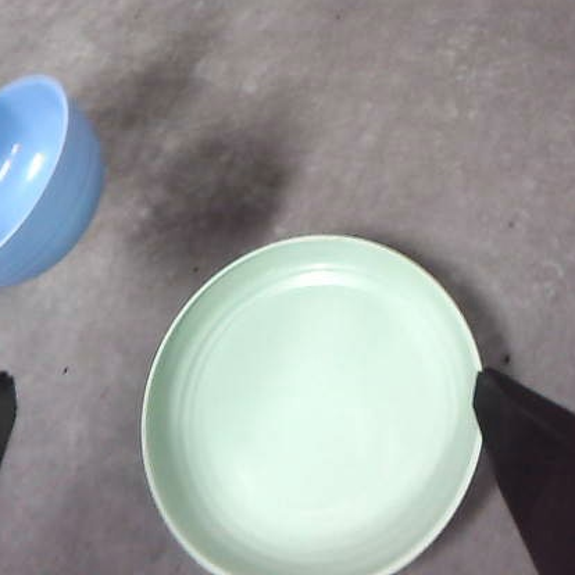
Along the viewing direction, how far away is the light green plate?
Approximately 0.364 m
